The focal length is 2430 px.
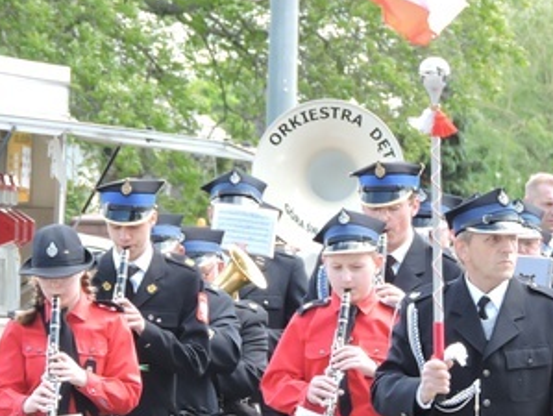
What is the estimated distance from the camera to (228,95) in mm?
33453

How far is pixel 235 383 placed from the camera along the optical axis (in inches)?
448

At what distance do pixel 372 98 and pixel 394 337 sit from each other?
22885 mm

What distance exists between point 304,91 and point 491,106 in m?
21.1

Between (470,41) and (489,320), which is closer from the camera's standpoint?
(489,320)

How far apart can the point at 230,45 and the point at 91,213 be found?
37.4 ft

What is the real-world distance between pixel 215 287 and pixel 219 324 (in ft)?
1.40

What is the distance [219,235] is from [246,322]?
0.46 meters

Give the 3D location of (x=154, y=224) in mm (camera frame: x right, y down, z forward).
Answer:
(-580, 80, 11611)

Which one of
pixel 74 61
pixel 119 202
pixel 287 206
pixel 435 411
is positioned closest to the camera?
pixel 435 411

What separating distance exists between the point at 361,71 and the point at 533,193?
57.7ft

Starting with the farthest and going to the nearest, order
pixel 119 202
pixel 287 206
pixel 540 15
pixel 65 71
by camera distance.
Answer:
pixel 540 15 > pixel 65 71 > pixel 287 206 > pixel 119 202

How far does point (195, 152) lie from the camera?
20.2 metres

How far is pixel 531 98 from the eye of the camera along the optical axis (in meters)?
54.4

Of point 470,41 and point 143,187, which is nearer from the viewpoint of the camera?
point 143,187

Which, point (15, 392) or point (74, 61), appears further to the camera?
point (74, 61)

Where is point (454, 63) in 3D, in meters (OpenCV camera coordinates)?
(2.45, -1.99, 33.57)

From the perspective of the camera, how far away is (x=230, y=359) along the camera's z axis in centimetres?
1092

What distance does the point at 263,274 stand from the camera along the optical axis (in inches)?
482

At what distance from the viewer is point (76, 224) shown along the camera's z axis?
58.2 feet

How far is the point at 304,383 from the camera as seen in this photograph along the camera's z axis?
10374 mm

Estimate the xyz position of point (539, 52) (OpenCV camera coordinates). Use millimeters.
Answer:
(5930, -3512, 54814)

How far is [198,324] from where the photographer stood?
10.7 m
